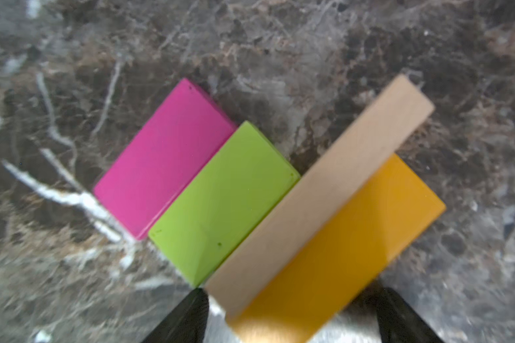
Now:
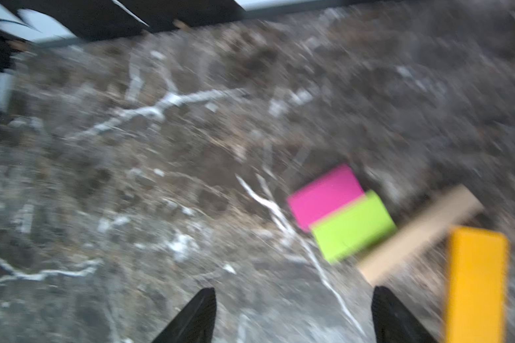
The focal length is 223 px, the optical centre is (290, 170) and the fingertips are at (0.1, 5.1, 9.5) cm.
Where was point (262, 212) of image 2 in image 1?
[73, 219]
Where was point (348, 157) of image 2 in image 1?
[201, 66]
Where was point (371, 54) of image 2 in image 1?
out of view
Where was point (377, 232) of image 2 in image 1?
[271, 199]
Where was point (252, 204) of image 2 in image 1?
[50, 210]
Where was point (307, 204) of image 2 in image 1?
[127, 183]
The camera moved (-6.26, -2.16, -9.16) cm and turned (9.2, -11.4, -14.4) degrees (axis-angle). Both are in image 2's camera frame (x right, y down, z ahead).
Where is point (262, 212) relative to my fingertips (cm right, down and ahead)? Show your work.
Match in image 1: (73, 219)
Lens distortion: small
With the camera's turn undone = (73, 219) rotated by (-9.2, 11.4, 14.4) degrees = (133, 203)
Shift in x = 133 - 262 = -129 px
Pixels from centre = 133 - 290 = -157 px
Depth = (focal length × move right - pixels from centre × move ahead) / shift = (223 × (-6.26) - (-157) × (-9.16)) / (-129) = (-1395.98 - 1438.12) / (-129) = -2834.1 / (-129) = 22.0 cm
Right of the camera ≈ -2.8 cm
Down from the camera ≈ 3.8 cm
Offset = (right, down, depth) - fingertips = (-2.8, 3.8, 22.0) - (0.1, 5.1, 9.5) = (-2.9, -1.3, 12.5) cm
Would closing now pinch that exact spot? no
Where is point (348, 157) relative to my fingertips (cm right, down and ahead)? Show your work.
Match in image 1: (201, 66)
Lens distortion: small
With the camera's turn undone = (201, 66) rotated by (-9.2, 11.4, 14.4) degrees = (274, 99)
Shift in x = 274 - 348 = -74 px
Pixels from centre = 274 - 290 = -16 px
Depth = (focal length × move right - pixels from centre × move ahead) / shift = (223 × (-6.26) - (-16) × (-9.16)) / (-74) = (-1395.98 - 146.56) / (-74) = -1542.54 / (-74) = 20.8 cm
Right of the camera = (x - centre x) × depth / focal length = (348 - 290) × 20.8 / 223 = 5.4 cm
Down from the camera = (y - centre y) × depth / focal length = (157 - 170) × 20.8 / 223 = -1.2 cm
Offset = (right, down, depth) - fingertips = (5.4, -1.2, 20.8) - (0.1, 5.1, 9.5) = (5.3, -6.3, 11.3) cm
Would closing now pinch that exact spot? no
